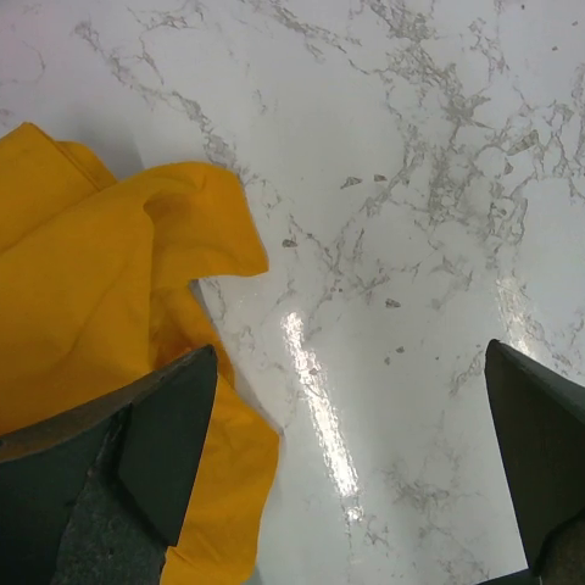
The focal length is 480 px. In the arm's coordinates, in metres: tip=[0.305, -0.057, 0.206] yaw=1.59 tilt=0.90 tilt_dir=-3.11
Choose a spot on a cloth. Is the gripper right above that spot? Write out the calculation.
Cloth: at (77, 261)
Spot straight below the gripper: (358, 325)
Offset right in the picture ≈ -0.151 m
Offset up in the picture ≈ 0.040 m
Picture right, in the arm's axes = (cos(yaw), sin(yaw)) = (cos(1.59), sin(1.59)) = (-0.019, 1.000)
Picture up, in the arm's axes = (-sin(yaw), cos(yaw)) = (-1.000, -0.019)
Move = offset right × picture right + offset up × picture up = -0.151 × (-0.019, 1.000) + 0.040 × (-1.000, -0.019) = (-0.037, -0.152) m
Goal = tip + move = (0.305, -0.057) + (-0.037, -0.152) = (0.268, -0.209) m
Length of the move = √((-0.037)² + (-0.152)²) = 0.156 m
Lined up (within 0.02 m)? 0.156 ≥ 0.02, so no
